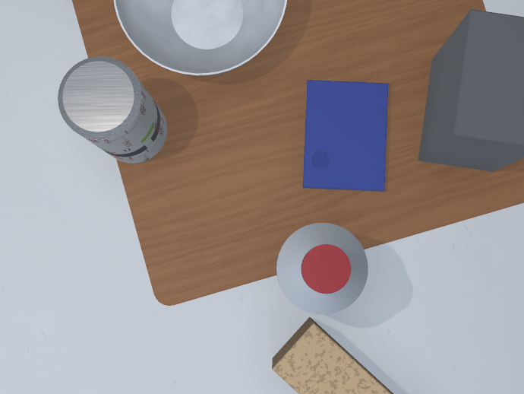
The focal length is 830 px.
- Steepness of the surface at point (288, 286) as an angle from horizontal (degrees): 59
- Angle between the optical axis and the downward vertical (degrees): 5
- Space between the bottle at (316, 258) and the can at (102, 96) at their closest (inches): 5
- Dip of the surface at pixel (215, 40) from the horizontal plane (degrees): 0
